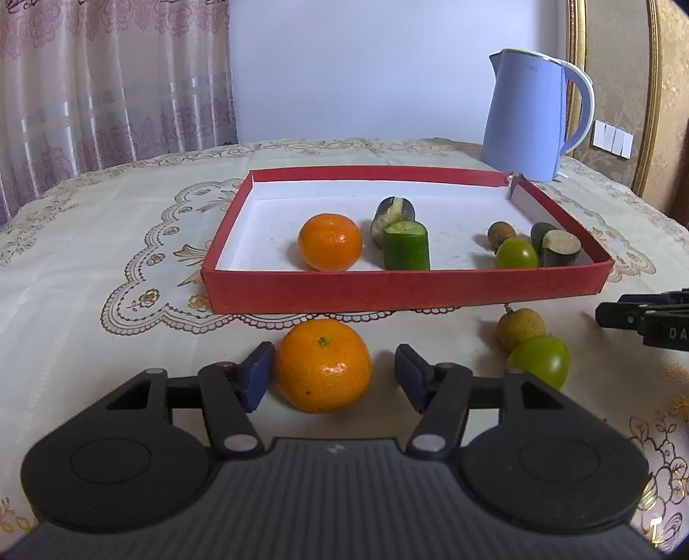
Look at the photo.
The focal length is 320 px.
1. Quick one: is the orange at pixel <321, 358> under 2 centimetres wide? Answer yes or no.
No.
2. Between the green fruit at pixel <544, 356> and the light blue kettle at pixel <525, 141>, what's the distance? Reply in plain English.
I get 47.0 centimetres.
